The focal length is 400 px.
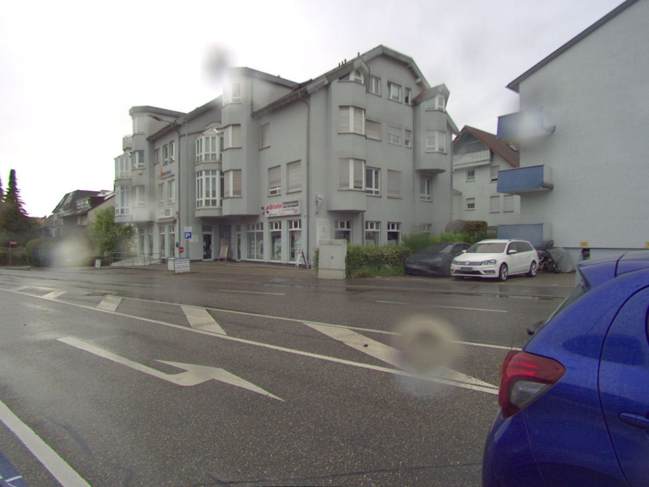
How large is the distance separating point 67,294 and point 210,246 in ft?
51.1

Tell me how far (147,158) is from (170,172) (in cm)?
412

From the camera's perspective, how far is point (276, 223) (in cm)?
2451

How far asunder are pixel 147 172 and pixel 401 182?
19.9 m

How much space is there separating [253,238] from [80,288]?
641 inches

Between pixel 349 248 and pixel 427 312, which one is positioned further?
pixel 349 248

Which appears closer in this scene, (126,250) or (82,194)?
(126,250)

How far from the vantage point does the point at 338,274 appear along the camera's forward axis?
16.1 meters

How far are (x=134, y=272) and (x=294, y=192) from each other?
11.7 m

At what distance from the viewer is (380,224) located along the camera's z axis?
25.5 m

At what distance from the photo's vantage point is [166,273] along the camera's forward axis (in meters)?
23.2

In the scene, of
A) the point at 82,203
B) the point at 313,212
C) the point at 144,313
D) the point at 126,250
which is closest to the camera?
the point at 144,313

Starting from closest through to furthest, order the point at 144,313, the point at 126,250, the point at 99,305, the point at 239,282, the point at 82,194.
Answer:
the point at 144,313, the point at 99,305, the point at 239,282, the point at 126,250, the point at 82,194

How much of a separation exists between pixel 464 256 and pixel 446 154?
17.1m

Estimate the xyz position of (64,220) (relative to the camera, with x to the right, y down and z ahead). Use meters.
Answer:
(-42.49, -3.62, 63.74)

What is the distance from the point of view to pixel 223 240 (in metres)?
29.8

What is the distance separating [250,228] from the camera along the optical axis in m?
26.9

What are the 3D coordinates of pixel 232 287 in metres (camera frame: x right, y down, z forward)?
(-3.38, 1.57, 14.61)

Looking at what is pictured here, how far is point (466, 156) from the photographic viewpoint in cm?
3990

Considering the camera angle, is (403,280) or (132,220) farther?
(132,220)

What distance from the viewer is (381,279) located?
16321 mm

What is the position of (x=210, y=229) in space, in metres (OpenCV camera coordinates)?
(-8.34, -1.03, 29.22)

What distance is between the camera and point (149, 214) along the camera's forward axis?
104 feet
